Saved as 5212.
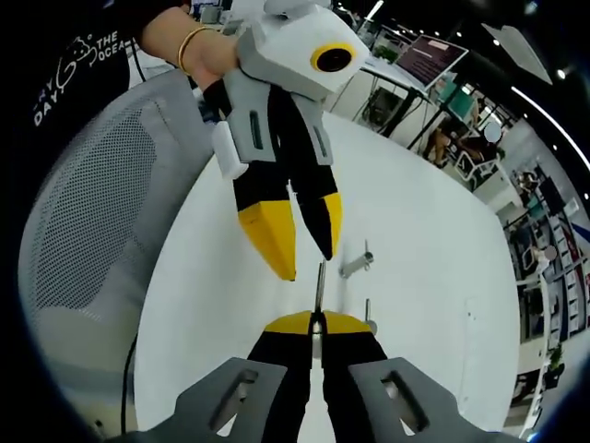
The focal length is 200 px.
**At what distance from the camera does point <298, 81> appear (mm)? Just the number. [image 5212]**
107

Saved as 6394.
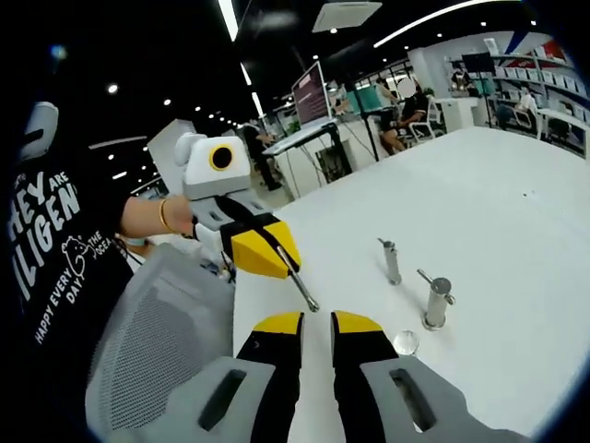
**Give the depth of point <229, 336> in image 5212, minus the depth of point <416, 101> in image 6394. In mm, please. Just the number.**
-1559

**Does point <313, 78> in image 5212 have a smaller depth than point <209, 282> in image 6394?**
yes

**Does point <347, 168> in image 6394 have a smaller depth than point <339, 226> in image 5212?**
no

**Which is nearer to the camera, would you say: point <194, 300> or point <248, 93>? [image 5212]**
point <248, 93>

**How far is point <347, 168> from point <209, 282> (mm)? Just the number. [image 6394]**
788

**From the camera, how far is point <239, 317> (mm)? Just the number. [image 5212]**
196

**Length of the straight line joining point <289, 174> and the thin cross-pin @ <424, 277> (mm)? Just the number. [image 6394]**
1981

